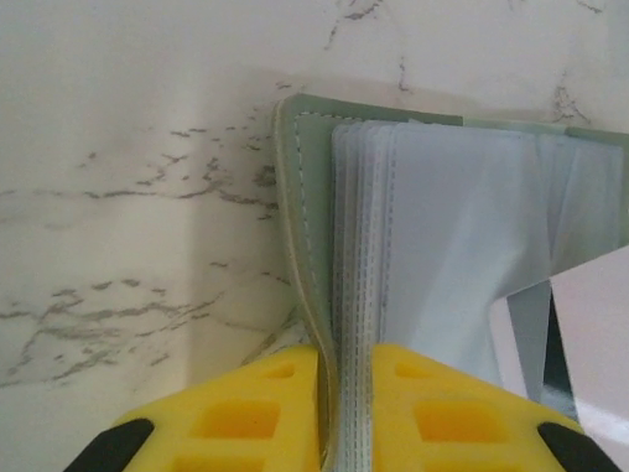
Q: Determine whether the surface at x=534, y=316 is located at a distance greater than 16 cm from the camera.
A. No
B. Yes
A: A. No
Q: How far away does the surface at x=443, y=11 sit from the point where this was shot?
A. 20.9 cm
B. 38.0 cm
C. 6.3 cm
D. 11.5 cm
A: D. 11.5 cm
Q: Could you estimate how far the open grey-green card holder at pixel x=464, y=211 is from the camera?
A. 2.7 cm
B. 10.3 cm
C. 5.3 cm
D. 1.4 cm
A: B. 10.3 cm
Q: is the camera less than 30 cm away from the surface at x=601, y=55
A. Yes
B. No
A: A. Yes
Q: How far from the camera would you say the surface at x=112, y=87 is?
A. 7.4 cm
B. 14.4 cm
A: A. 7.4 cm
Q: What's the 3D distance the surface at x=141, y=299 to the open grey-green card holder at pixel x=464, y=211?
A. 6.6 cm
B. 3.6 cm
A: A. 6.6 cm
